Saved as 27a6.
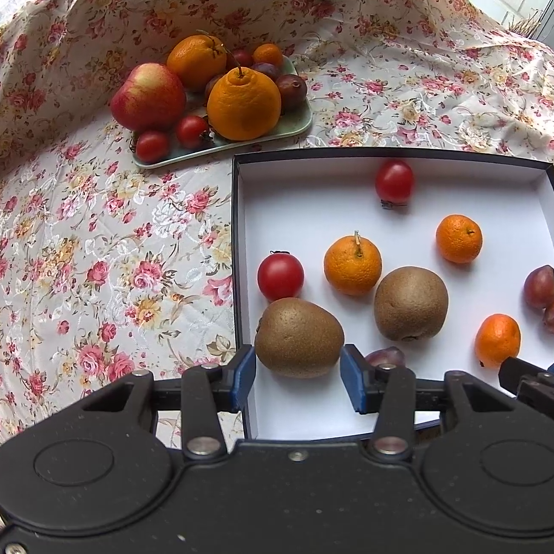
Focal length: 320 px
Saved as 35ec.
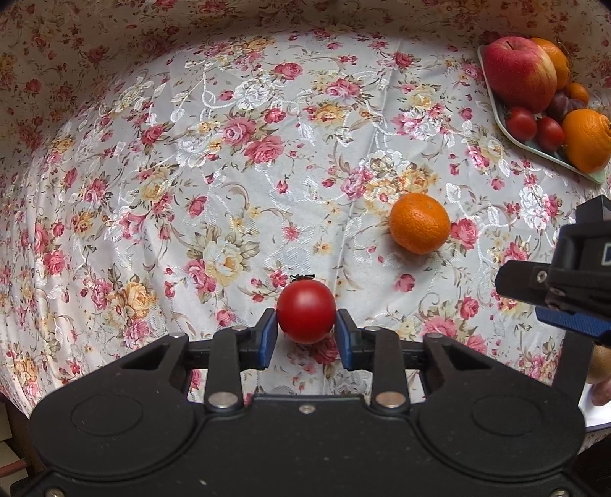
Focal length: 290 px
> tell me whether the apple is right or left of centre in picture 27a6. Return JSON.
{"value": "left"}
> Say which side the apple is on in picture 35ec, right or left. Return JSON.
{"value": "right"}
